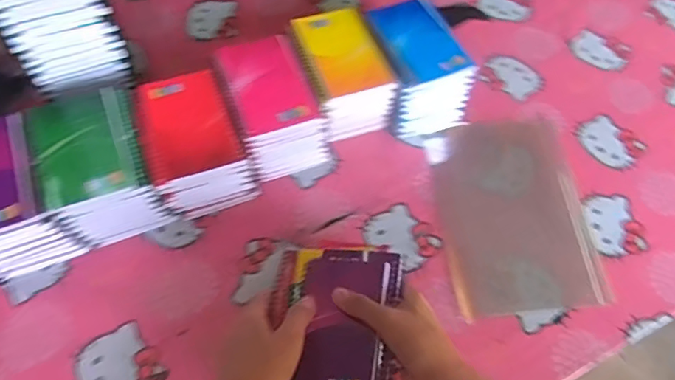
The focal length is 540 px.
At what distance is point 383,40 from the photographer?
24.87 inches

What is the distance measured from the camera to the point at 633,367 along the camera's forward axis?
1441mm

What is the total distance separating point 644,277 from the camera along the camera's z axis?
607mm

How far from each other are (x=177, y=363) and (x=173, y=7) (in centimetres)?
51.3

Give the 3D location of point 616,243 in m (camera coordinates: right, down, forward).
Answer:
(0.330, 0.064, 0.623)

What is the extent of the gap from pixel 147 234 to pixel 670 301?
1.952ft

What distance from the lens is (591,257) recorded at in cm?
61.4

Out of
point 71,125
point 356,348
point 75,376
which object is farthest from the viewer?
point 71,125

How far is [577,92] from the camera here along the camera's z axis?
0.736 meters

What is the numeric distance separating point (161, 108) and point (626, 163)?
574 millimetres

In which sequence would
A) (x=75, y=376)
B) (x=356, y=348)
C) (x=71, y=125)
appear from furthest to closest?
(x=71, y=125)
(x=75, y=376)
(x=356, y=348)

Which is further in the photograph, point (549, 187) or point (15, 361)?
point (549, 187)

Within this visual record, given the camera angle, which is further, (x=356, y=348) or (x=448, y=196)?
(x=448, y=196)

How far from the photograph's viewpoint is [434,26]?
25.53 inches

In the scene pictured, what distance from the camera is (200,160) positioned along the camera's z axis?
1.812 ft

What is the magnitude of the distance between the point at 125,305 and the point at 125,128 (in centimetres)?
18.4

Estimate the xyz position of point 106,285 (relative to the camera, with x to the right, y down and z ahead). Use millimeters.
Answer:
(-242, 101, 587)

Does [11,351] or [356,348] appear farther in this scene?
[11,351]

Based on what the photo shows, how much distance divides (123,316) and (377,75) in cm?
37.8

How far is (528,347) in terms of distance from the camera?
0.561m

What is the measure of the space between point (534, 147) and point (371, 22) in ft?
0.863

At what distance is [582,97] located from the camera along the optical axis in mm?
731

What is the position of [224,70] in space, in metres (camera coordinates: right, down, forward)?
(-0.127, -0.135, 0.617)
